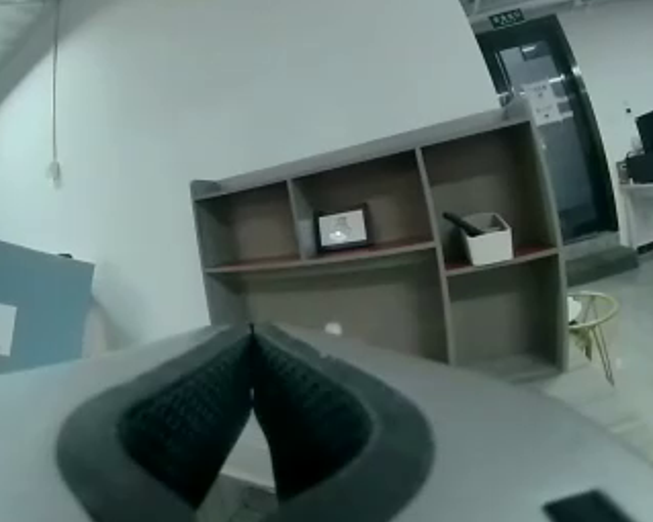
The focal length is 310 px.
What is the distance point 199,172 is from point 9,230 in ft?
5.84

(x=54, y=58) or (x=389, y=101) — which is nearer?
(x=389, y=101)

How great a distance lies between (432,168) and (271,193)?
452 millimetres

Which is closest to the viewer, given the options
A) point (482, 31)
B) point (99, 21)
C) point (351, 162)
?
point (351, 162)

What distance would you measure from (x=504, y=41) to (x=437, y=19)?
97.25 inches

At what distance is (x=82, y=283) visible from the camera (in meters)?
0.31

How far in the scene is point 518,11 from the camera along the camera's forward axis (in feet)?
6.91

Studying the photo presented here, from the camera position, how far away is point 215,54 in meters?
0.84

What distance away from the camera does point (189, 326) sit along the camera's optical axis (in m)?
1.08

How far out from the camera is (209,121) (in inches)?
35.52

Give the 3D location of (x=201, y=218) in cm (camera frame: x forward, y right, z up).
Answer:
(83.8, -35.8, 11.5)

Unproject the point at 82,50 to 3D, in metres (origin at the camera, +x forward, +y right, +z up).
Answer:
(1.006, -1.233, 1.036)

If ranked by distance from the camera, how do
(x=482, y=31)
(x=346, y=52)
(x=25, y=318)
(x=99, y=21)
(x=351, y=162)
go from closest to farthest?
1. (x=25, y=318)
2. (x=351, y=162)
3. (x=346, y=52)
4. (x=99, y=21)
5. (x=482, y=31)

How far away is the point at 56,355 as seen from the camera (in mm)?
296

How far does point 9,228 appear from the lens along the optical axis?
56.41 inches

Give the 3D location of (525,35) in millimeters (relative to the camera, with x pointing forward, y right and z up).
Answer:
(2227, 1971, 1885)

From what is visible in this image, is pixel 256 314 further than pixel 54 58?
No

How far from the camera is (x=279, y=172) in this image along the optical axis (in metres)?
0.85

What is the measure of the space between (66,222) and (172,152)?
2.714ft

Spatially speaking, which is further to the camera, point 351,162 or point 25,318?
point 351,162

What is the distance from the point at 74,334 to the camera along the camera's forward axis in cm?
31.4

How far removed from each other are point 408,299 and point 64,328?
0.75 meters

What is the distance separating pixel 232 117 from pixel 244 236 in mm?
391
